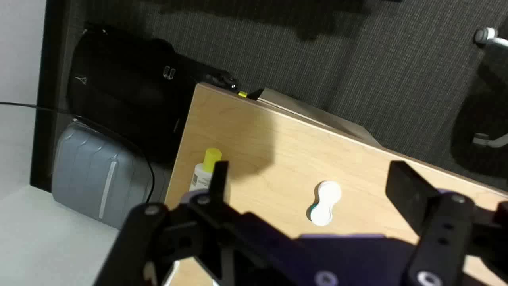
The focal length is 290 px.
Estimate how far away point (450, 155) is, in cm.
113.5
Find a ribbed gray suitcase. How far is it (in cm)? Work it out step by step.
Location: (101, 184)
Endpoints: (55, 155), (145, 200)
Span in pixels = sqrt((145 - 55)^2 + (200 - 155)^2) = 101 px
True span: about 37.3 cm
Depth = focal length * true span / span in pixels = 290 * 37.3 / 101 = 107.1 cm
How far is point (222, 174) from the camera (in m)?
0.137
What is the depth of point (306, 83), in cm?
111.1
